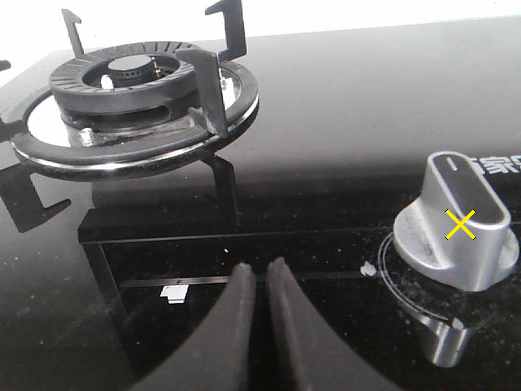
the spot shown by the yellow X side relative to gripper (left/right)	right
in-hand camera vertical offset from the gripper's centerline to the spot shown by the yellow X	1.1 cm up
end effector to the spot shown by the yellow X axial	2.1 cm
